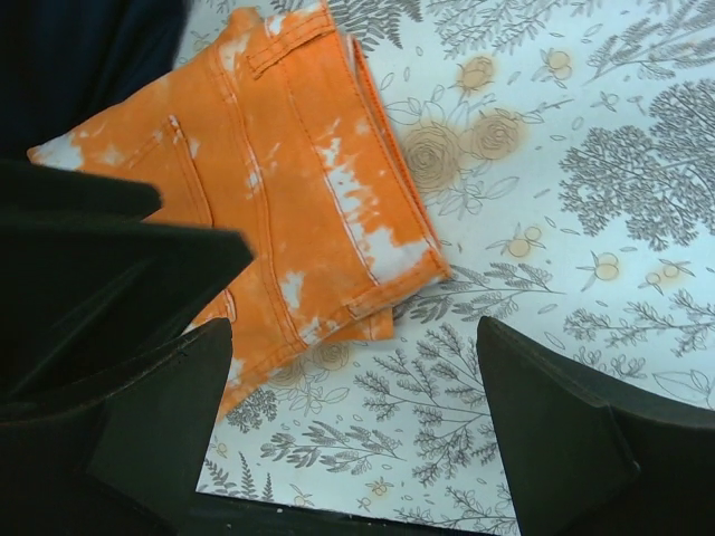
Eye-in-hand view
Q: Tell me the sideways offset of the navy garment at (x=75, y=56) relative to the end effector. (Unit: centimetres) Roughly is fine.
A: It comes to 19 centimetres to the left.
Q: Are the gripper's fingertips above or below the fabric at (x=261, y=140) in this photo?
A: In the photo, the gripper's fingertips are below the fabric at (x=261, y=140).
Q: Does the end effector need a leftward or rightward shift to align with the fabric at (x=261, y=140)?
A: Looks like left.
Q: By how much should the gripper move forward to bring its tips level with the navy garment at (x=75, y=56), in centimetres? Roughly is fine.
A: 22 centimetres.
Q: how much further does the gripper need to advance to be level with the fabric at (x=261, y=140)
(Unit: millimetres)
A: It's 159 millimetres.
